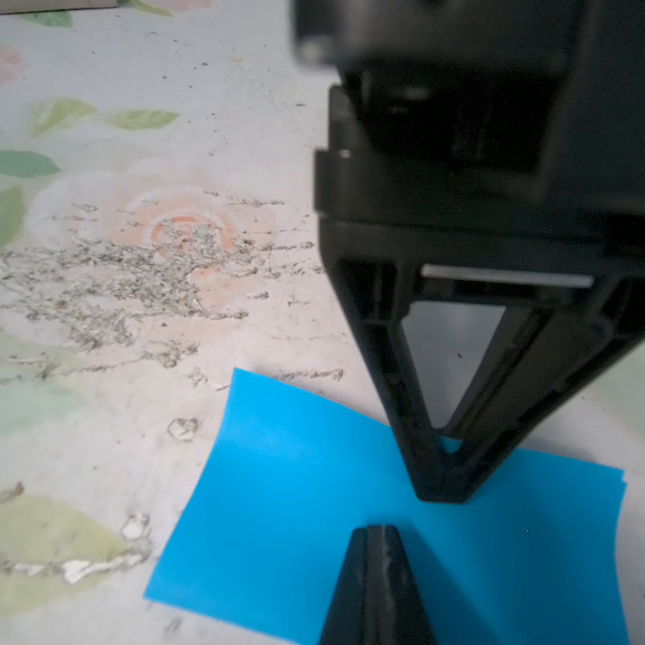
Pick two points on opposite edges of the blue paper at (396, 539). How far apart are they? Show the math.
Actual size ≈ 12.4 cm
Endpoints: (196, 487), (620, 599)
Size in pixels = √((620 − 196)² + (599 − 487)²) = 439 px
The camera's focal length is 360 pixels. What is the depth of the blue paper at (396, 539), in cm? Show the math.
Depth = focal length × actual size / size in pixels = 360 × 12.4 / 439 = 10.2 cm
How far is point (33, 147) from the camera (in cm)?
15.3
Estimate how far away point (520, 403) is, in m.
0.08
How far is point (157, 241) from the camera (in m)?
0.14
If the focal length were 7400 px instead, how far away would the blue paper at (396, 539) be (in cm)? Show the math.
Depth = focal length × actual size / size in pixels = 7400 × 12.4 / 439 = 209.0 cm
